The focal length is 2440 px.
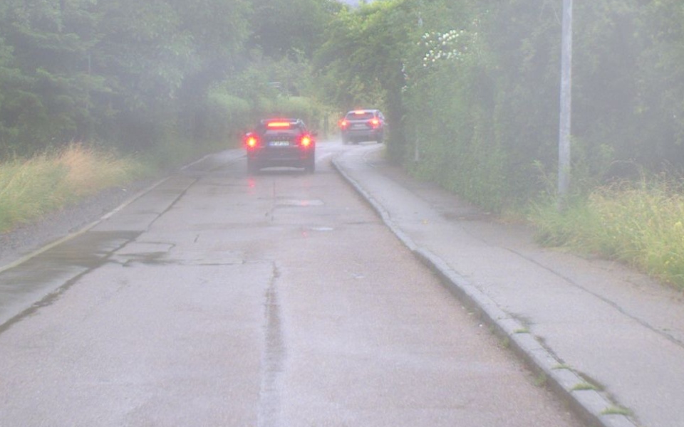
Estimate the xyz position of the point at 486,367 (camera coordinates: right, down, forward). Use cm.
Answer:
(93, 99, 1578)

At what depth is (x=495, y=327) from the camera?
18582mm

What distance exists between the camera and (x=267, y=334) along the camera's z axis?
18.2m

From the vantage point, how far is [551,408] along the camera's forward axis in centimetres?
1327

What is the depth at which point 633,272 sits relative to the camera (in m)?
22.4

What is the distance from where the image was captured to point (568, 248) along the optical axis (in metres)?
26.5

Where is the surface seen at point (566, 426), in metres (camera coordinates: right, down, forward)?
(1.17, 1.11, 12.76)

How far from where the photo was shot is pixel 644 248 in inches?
950

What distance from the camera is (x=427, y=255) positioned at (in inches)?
1109

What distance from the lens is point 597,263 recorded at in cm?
2356

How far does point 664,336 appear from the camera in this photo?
16.6 meters
